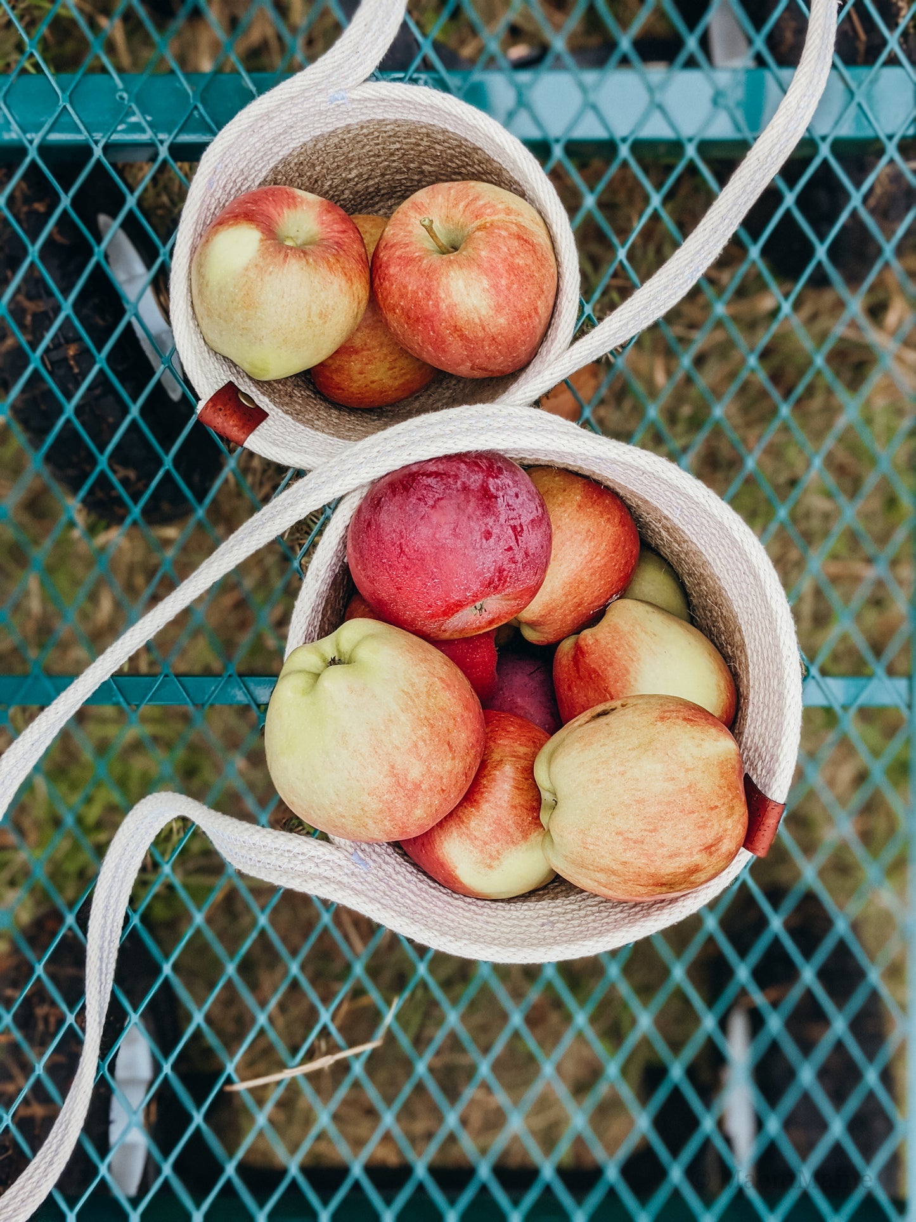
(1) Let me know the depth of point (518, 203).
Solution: Estimated at 52.8 cm.
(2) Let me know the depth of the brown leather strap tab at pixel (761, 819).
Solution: Estimated at 49.3 cm.
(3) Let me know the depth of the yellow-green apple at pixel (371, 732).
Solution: Estimated at 47.5 cm.
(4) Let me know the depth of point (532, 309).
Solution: Estimated at 52.2 cm.
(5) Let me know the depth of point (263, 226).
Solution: Estimated at 51.2 cm.
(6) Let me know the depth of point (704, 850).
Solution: Estimated at 47.9 cm.
